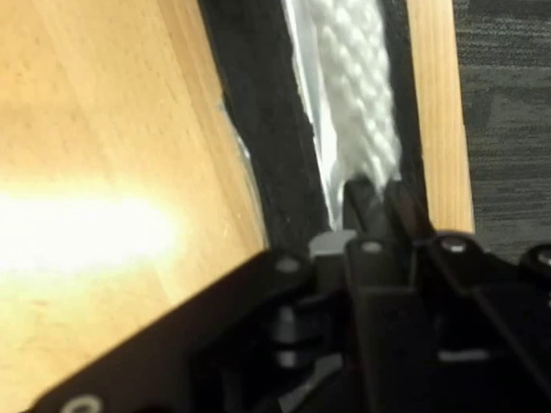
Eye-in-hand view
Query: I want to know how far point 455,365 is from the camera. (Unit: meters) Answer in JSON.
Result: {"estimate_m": 0.096}
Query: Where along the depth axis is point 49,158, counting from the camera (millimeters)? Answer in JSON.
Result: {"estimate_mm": 241}
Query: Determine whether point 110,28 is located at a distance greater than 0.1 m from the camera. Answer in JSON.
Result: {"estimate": true}
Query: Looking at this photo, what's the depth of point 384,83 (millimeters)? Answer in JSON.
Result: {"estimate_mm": 166}
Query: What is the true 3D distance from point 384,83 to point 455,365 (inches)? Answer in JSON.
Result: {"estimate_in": 3.7}
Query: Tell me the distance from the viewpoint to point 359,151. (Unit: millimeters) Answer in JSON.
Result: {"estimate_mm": 171}
